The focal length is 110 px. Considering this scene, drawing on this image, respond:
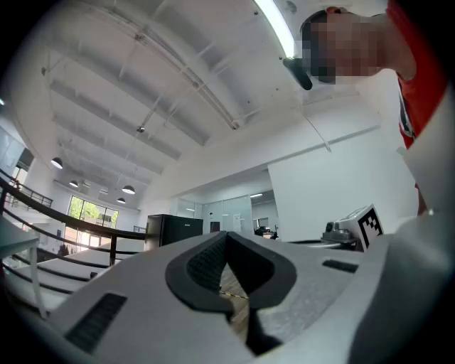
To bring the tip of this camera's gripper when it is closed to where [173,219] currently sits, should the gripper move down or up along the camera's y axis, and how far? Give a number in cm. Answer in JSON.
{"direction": "down", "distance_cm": 26.0}

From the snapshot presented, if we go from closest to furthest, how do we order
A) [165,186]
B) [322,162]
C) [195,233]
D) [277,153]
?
[195,233], [322,162], [277,153], [165,186]

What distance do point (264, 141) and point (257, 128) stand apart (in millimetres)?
466

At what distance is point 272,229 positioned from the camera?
582.8 centimetres

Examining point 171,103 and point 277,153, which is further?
point 171,103

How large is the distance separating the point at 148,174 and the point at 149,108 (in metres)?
3.961

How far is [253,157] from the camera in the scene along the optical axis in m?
2.059

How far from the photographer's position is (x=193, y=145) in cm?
361.0

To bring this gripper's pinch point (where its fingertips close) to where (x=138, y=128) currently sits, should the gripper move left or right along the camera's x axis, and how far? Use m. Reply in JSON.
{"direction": "left", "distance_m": 1.896}

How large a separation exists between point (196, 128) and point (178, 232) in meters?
2.958

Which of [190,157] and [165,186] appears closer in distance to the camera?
[190,157]

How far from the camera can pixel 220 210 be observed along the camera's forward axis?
472.7 centimetres

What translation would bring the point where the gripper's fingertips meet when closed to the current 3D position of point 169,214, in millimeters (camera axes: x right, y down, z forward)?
(-479, 225, 682)

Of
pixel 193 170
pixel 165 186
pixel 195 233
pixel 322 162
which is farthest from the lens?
pixel 165 186

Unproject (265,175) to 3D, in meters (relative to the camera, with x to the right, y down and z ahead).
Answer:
(1.494, -0.229, 4.068)

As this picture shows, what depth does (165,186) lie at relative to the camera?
408.0cm

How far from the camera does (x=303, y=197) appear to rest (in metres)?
1.395

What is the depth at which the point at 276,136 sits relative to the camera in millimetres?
1921

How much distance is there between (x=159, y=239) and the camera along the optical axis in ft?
2.227

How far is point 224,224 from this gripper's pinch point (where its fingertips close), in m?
4.575

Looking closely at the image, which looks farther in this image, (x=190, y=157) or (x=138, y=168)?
(x=138, y=168)

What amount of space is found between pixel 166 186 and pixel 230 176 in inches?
119.10

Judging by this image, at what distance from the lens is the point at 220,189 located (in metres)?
4.986

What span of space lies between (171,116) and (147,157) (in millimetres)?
2565

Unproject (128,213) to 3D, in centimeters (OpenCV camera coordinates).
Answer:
(-693.5, 230.4, 582.5)

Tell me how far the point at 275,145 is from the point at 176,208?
4.041 meters

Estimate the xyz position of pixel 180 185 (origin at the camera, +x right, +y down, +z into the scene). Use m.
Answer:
(-1.504, 0.157, 3.309)
